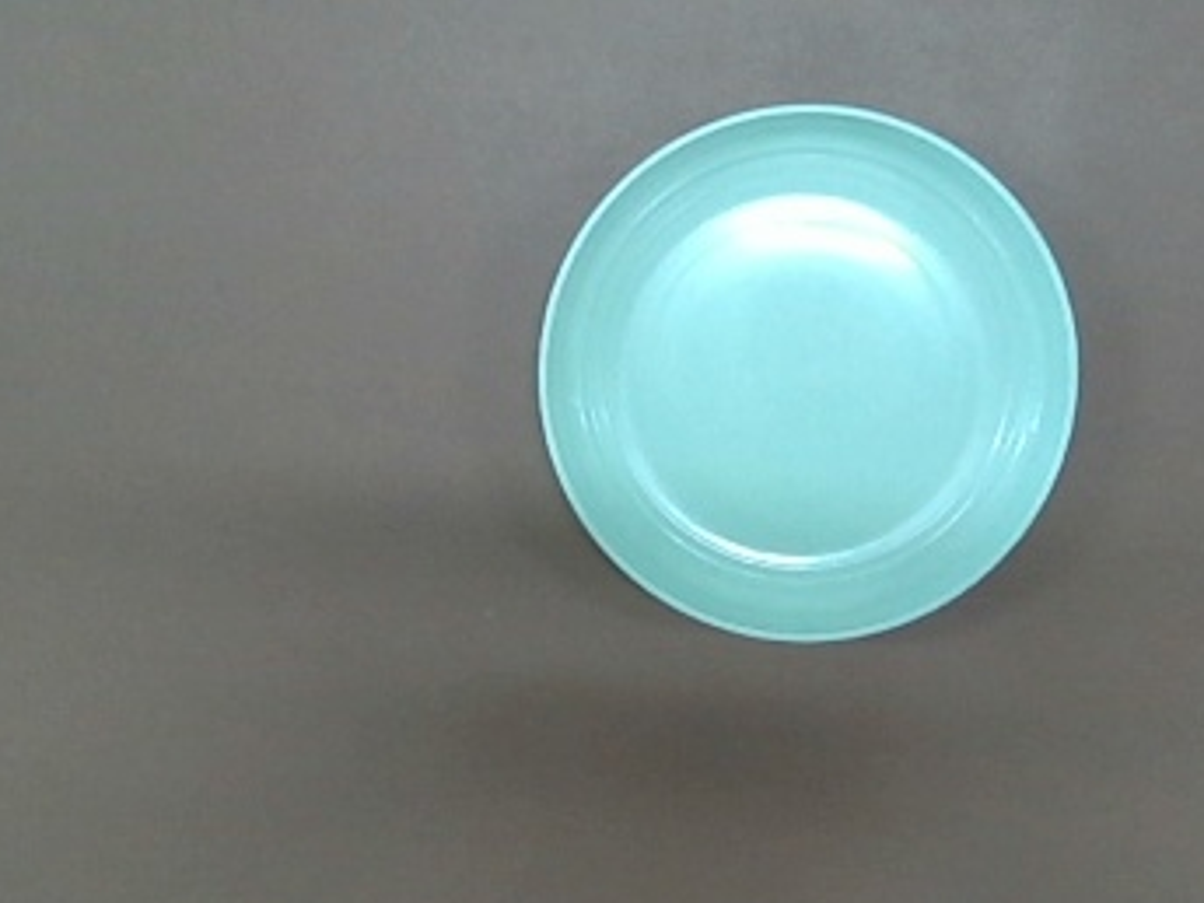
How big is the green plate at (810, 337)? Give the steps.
Actual span ≈ 19.6 cm
Edges: (540, 372), (1076, 372)
Span in pixels = 1076 - 540 = 536 px
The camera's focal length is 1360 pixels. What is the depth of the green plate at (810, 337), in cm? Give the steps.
Depth = focal length * actual span / span in pixels = 1360 * 19.6 / 536 = 49.7 cm
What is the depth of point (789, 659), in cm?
53.8
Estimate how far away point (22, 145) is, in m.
0.520
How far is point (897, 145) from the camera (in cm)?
49.1
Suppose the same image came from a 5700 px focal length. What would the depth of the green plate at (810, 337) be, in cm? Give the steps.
Depth = focal length * actual span / span in pixels = 5700 * 19.6 / 536 = 208.4 cm
